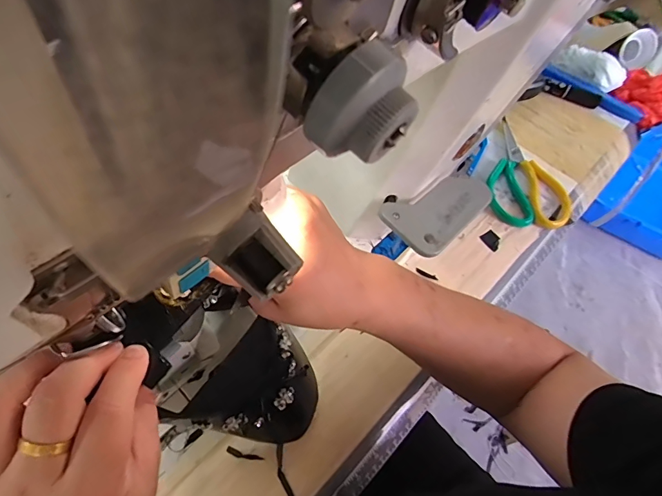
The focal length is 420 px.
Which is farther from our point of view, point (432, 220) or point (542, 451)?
point (432, 220)

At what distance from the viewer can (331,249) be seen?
0.252 m

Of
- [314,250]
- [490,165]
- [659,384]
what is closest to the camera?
[314,250]

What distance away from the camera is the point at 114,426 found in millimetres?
179

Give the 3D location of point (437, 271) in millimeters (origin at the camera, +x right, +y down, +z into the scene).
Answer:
(120, 27, 492)

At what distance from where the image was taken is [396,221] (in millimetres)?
405

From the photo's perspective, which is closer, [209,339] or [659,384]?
[209,339]

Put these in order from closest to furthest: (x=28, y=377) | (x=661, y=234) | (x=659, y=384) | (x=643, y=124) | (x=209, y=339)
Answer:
(x=28, y=377) → (x=209, y=339) → (x=643, y=124) → (x=659, y=384) → (x=661, y=234)

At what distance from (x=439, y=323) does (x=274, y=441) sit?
19.6cm

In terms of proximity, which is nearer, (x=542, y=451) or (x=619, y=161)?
(x=542, y=451)

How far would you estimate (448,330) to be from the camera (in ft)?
0.989

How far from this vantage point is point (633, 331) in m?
1.321

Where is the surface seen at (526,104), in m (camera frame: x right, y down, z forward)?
(0.298, -0.221, 0.673)

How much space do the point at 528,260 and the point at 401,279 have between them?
12.13 inches

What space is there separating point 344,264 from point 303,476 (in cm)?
22.4

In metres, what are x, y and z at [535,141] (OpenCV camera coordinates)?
(0.291, -0.152, 0.627)

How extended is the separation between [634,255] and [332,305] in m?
1.628

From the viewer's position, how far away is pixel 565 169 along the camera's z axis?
601 millimetres

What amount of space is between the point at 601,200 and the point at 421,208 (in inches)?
50.25

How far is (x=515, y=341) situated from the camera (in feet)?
1.063

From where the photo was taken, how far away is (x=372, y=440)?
1.302ft

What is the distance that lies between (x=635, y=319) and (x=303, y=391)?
1.363 meters

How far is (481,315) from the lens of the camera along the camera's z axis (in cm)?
32.7
